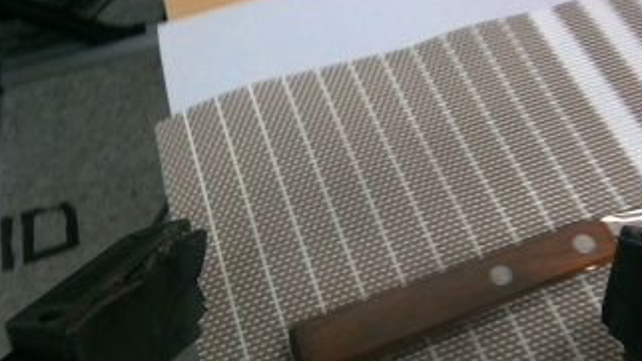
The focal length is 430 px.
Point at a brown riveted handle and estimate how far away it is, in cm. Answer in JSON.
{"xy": [341, 340], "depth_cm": 11.7}
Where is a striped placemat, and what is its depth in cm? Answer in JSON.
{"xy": [365, 170], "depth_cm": 14.5}
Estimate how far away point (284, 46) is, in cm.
16.8
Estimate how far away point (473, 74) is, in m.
0.16
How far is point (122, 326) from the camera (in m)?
0.07
